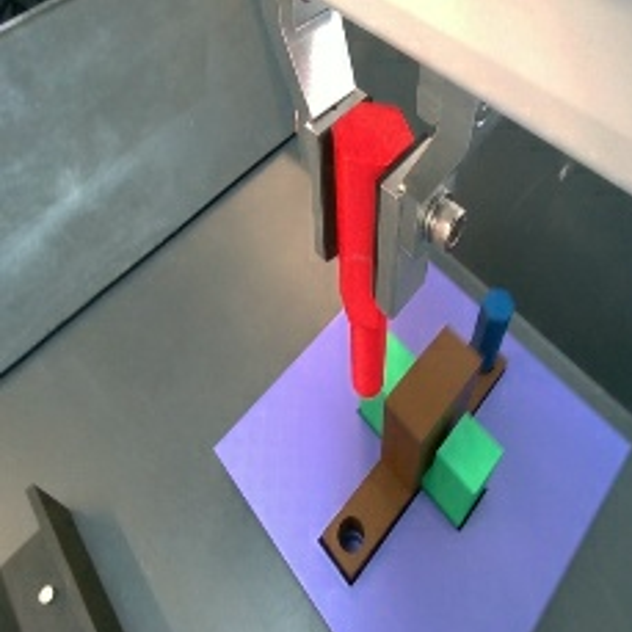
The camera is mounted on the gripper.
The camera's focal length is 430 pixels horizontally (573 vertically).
- Because of the lavender board at (445, 614), which side of the frame is the safe lane, right or left?
- Left.
- If you stood in front of the camera looking at it, would the lavender board at (445, 614) be on your left?
- Yes.
